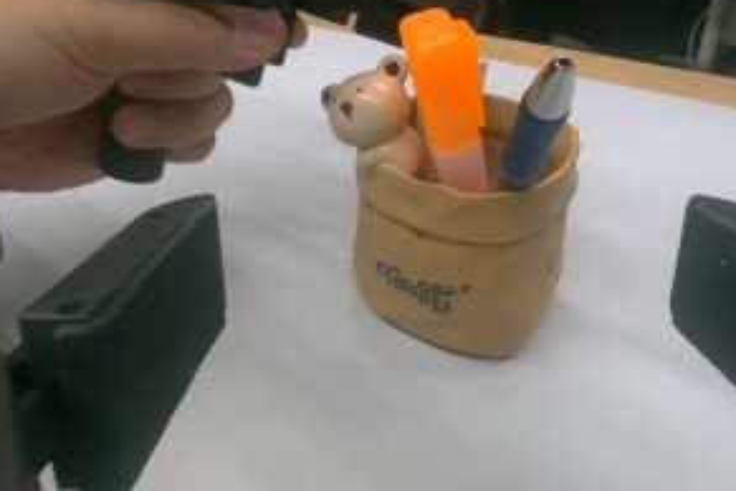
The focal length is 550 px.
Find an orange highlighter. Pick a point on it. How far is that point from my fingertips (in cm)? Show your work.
Where the fingertips would meet: pixel (431, 219), depth ≈ 11.2 cm
Orange highlighter: pixel (441, 46), depth ≈ 15.3 cm
Forward = object depth − fingertip depth = 15.3 − 11.2 = 4.1 cm
Right of the fingertips ≈ 0.6 cm
Down from the fingertips ≈ -4.5 cm
Total distance = √(forward² + right² + down²) = √(4.1² + 0.6² + (-4.5)²) = 6.1 cm
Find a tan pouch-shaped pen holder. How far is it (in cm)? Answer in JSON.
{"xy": [459, 254], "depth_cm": 18.0}
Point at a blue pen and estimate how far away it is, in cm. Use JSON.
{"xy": [545, 105], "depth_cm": 11.9}
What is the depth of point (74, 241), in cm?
28.7
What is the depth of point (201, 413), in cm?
19.7
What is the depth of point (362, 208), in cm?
20.2
